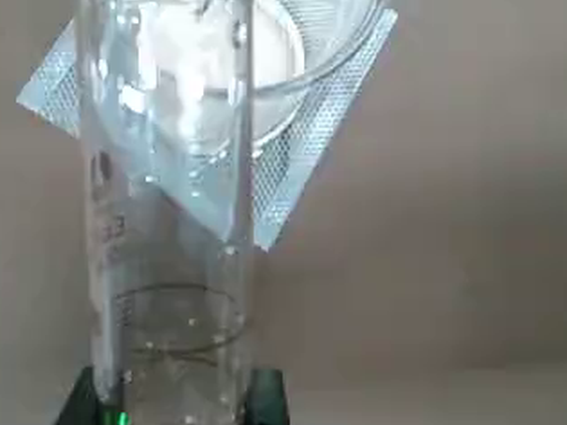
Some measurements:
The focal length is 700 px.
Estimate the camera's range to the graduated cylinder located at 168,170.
The depth is 0.123 meters.
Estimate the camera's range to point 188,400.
The depth is 0.135 meters.
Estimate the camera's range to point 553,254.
The depth is 0.467 meters.
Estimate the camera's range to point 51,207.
The depth is 0.421 meters.
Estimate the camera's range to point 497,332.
The depth is 0.458 meters.
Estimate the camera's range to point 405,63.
The depth is 0.462 meters.
